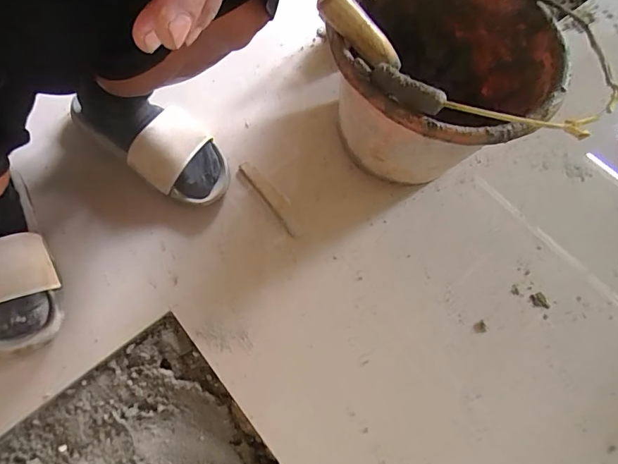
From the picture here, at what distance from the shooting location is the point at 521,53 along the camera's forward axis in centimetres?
52.6

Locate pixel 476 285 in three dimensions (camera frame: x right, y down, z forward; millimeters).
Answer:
(221, 70, 561)

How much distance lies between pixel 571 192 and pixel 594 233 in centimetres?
6.9

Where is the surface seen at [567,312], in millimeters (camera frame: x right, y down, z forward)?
(328, 101, 546)

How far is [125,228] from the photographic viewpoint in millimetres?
537

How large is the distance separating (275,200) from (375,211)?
142mm

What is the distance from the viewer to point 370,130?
50.6 centimetres

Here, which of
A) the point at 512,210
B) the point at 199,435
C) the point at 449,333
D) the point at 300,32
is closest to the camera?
the point at 199,435

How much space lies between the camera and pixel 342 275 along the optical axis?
546 mm

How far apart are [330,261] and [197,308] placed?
18.3cm

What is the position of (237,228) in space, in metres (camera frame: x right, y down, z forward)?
(-0.100, -0.005, 0.555)

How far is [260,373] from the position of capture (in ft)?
1.600

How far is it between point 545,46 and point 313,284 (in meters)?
0.402

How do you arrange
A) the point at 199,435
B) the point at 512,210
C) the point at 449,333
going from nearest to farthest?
the point at 199,435
the point at 449,333
the point at 512,210

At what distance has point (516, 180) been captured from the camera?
24.38 inches

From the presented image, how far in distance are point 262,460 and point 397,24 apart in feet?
1.908

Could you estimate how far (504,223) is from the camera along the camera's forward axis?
1.963 ft

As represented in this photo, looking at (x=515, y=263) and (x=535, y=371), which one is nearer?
(x=535, y=371)

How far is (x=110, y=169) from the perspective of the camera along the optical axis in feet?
1.851

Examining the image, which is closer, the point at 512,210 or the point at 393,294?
the point at 393,294

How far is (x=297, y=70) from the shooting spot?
0.685 meters

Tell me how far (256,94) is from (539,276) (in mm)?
491

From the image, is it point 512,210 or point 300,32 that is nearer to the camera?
point 512,210
